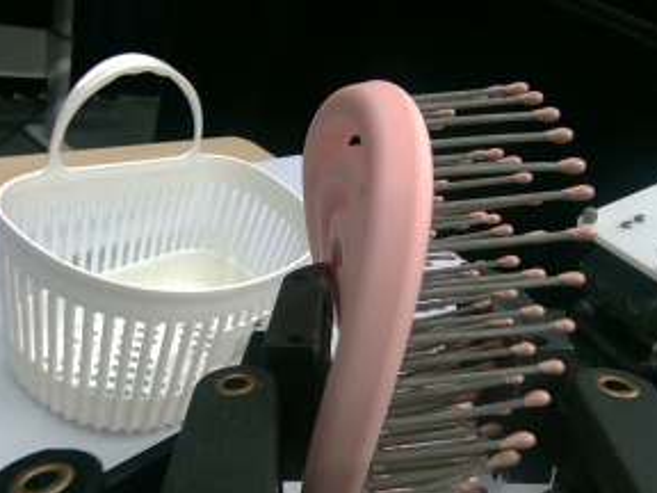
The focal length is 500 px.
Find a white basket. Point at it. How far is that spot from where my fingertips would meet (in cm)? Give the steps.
Where the fingertips would meet: pixel (393, 307), depth ~ 11.4 cm
White basket: pixel (151, 247), depth ~ 31.5 cm
Forward = object depth - fingertip depth = 31.5 - 11.4 = 20.1 cm
Right of the fingertips ~ -13.7 cm
Down from the fingertips ~ -2.4 cm
Straight-line distance = sqrt(forward**2 + right**2 + down**2) = sqrt(20.1**2 + (-13.7)**2 + (-2.4)**2) = 24.4 cm
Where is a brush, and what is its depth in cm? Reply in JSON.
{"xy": [407, 156], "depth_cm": 6.4}
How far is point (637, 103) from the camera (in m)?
1.117
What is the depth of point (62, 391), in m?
0.229
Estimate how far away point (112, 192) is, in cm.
26.7
